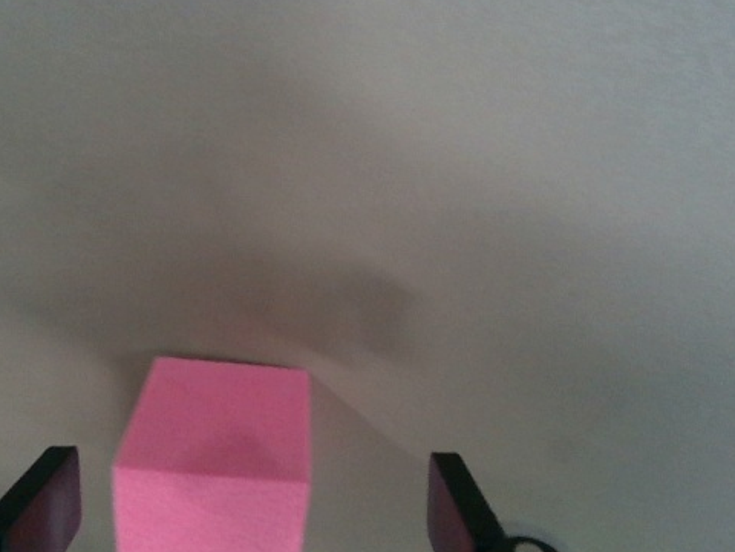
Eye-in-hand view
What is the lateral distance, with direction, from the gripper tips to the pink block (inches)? left by 0.5 inches
